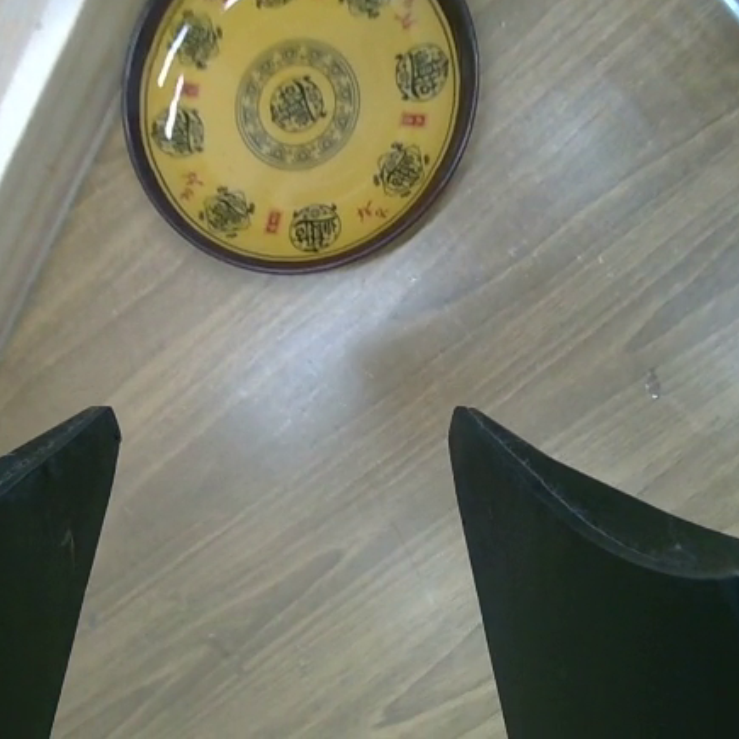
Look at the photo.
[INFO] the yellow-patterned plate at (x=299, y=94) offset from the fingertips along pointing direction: 182 mm.
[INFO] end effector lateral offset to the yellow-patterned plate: Right 2 mm.
